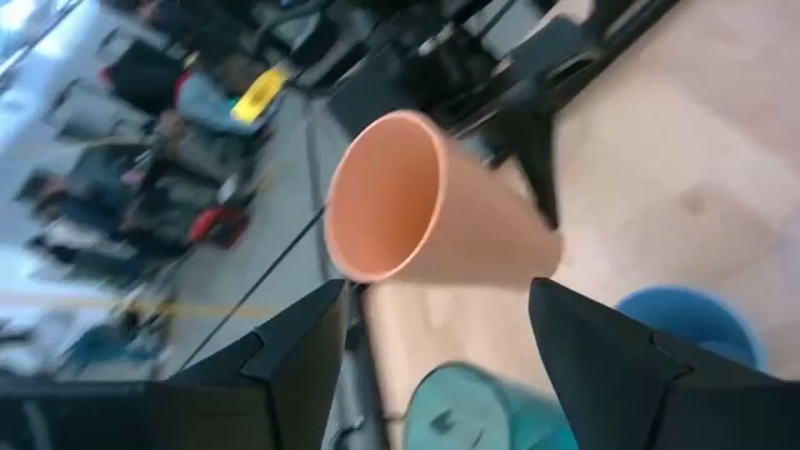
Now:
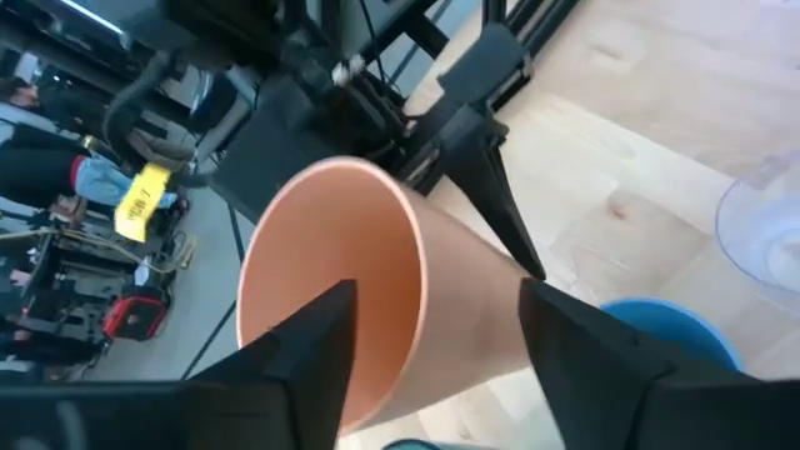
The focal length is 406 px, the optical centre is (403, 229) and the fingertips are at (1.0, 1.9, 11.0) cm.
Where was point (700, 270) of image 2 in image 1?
[766, 271]
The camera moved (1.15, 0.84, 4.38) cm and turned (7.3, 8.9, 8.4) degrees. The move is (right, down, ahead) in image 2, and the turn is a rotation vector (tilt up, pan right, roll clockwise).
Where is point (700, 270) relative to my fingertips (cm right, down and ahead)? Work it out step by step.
In image 1: (766, 271)
Lens distortion: small
With the camera's turn undone = (766, 271) rotated by (-7.3, -8.9, -8.4) degrees = (675, 272)
Parallax in x = 675 - 700 = -25 px
Pixels from centre = 675 - 403 = 272 px
Depth = (focal length * move right - pixels from centre * move ahead) / parallax = (406 * 1.15 - 272 * 4.38) / (-25) = (466.9 - 1191.36) / (-25) = -724.46 / (-25) = 29.0 cm
Right of the camera ≈ 21.6 cm
Down from the camera ≈ 3.0 cm
Offset = (right, down, depth) - fingertips = (21.6, 3.0, 29.0) - (1.0, 1.9, 11.0) = (20.6, 1.1, 18.0) cm
Between the fingers? no
